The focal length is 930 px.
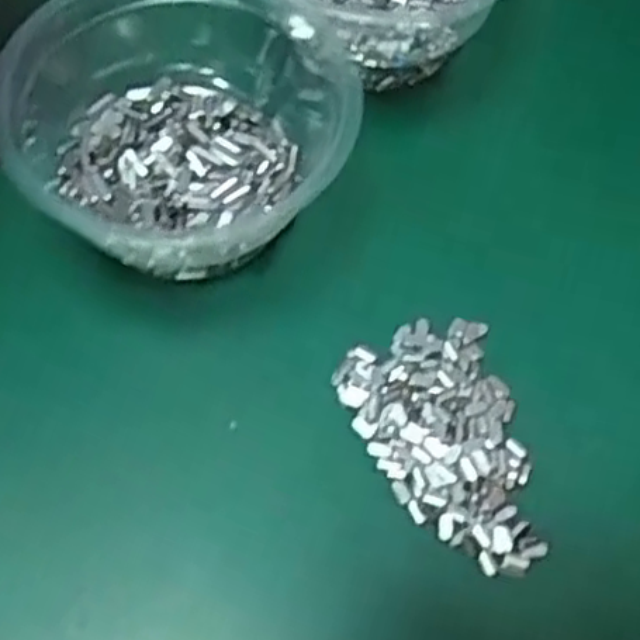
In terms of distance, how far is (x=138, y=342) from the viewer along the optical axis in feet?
1.039

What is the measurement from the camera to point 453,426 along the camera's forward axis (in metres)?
0.290

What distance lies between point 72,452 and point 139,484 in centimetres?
2.6

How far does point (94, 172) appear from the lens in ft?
1.029

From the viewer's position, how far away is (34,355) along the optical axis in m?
0.316

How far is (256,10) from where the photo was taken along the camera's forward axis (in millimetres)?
320

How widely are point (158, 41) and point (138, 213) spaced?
0.061 meters

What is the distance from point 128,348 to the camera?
1.039 ft

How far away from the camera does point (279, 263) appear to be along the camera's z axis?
1.056ft

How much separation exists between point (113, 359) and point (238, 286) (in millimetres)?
50

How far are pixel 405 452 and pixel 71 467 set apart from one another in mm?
117

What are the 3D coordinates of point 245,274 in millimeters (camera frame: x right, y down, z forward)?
(-26, -15, 319)

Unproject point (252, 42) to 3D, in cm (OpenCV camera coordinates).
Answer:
(-2.3, -9.5, 32.3)

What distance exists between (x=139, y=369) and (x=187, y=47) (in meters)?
0.112

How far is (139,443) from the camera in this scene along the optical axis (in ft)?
1.045

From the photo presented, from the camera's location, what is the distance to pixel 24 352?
12.42 inches

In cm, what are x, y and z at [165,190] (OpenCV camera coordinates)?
(-5.4, -4.5, 32.4)
